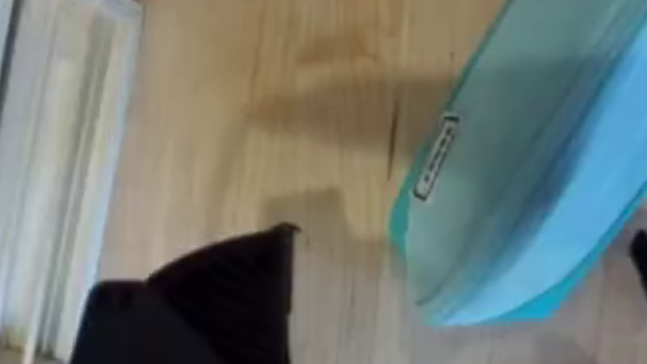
The spot at (11, 73) farther than the spot at (101, 352) by? Reply in plain English. -> I'd say 7.5 inches.
Quick check: how far is the spot at (9, 236) from the spot at (121, 59)? Reply in plain English. -> Looks like 3.8 inches.
Which one is closer to the lens, the bag at (603, 105) or the spot at (226, 290), in this image? Reply in plain English. -> That would be the spot at (226, 290).
Please report the distance between the lens and the spot at (408, 109). Reply in plain English. -> The depth is 12.7 inches.
What's the camera's distance to the spot at (9, 236)? Reply in plain English. -> Estimated at 12.7 inches.
Q: distance between the bag at (603, 105) and the spot at (226, 290)? Reply in plain English. -> About 4.9 inches.
Give the depth of the spot at (121, 59) relative to the camera. Reply in plain English. -> That's 13.4 inches.
Could you estimate how far the spot at (222, 77) is from the camera? Reply in plain English. -> Depth: 13.4 inches.
